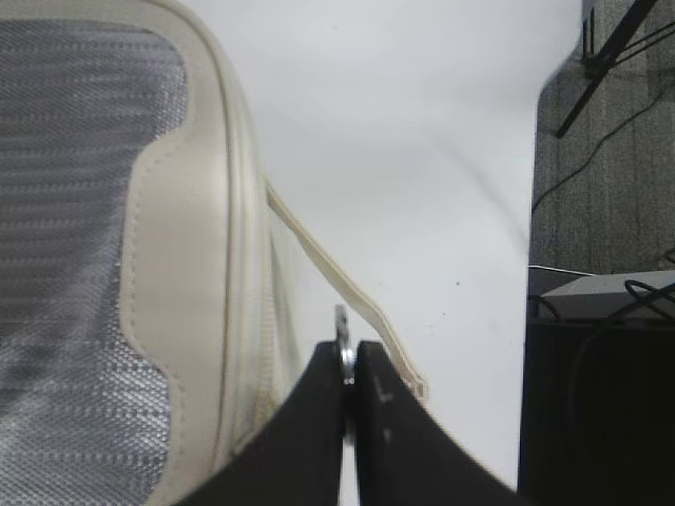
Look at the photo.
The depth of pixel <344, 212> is 29.8 centimeters.
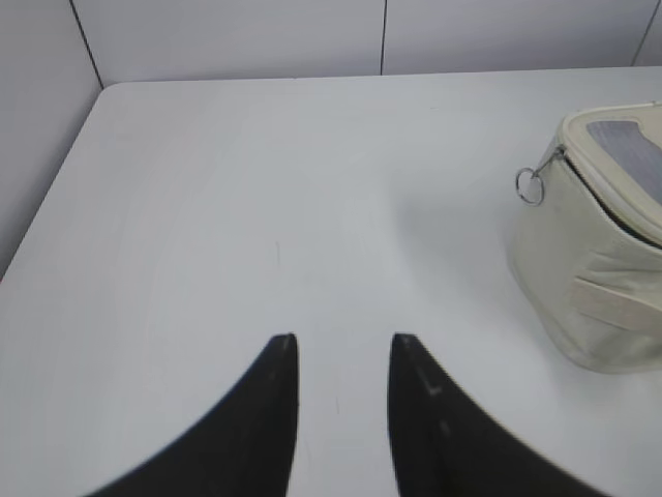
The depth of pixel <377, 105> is 63.7 centimeters.
